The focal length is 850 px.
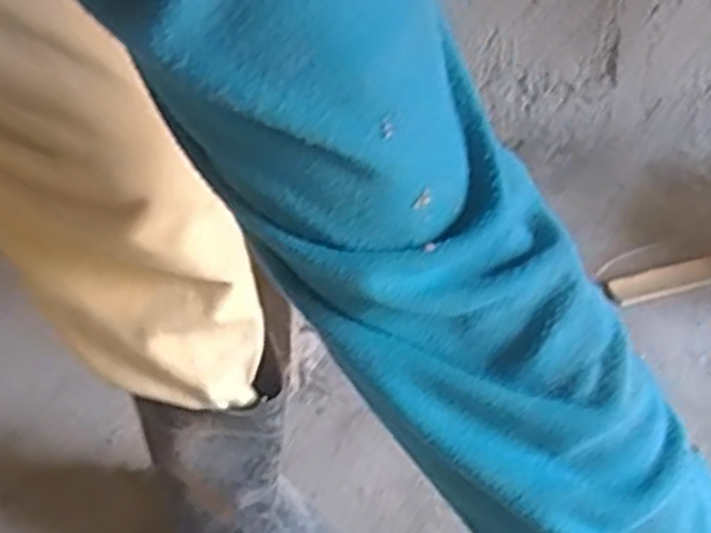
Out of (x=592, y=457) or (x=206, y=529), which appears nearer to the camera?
(x=592, y=457)

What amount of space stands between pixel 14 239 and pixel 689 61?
90.2 centimetres

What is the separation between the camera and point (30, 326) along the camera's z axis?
100.9 cm

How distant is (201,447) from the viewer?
24.07 inches

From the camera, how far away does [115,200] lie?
1.318 ft

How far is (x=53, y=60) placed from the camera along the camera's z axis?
0.373 meters

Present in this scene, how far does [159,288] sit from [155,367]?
0.059 meters

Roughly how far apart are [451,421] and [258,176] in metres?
0.099

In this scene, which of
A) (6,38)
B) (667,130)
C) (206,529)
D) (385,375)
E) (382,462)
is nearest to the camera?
(385,375)

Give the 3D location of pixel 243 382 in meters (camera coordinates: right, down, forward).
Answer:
(-0.069, 0.073, 0.566)

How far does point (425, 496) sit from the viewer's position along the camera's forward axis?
81.1 cm

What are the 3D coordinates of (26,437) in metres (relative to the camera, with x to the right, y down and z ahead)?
(-0.321, 0.167, 0.912)

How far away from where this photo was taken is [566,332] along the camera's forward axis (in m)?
0.267

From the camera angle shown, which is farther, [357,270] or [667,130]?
[667,130]

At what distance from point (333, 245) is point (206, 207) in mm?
207

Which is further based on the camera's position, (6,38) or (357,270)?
(6,38)

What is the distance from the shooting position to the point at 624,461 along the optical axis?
0.274 meters

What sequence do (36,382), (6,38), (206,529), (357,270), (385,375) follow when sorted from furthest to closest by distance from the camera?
(36,382) > (206,529) > (6,38) > (385,375) > (357,270)

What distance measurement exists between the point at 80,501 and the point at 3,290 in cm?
31.4

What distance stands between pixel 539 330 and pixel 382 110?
0.314ft

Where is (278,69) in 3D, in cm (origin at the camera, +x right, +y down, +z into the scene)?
(-1.7, -4.6, 19.8)

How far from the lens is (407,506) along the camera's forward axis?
80.4 centimetres

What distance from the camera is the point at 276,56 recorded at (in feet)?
0.643
